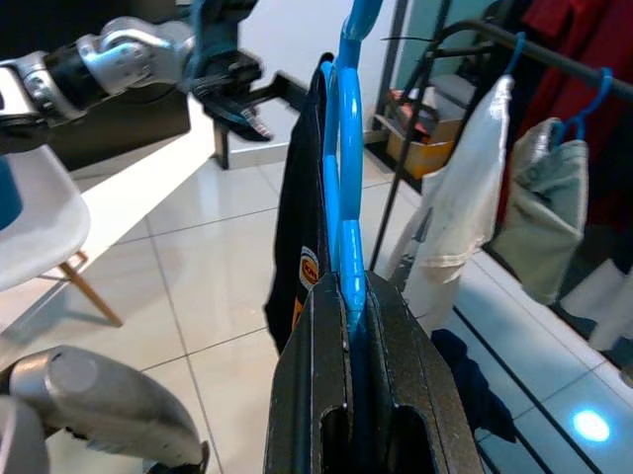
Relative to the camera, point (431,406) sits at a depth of six centimetres.
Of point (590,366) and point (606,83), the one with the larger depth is point (590,366).
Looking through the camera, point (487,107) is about fifty-six centimetres away.
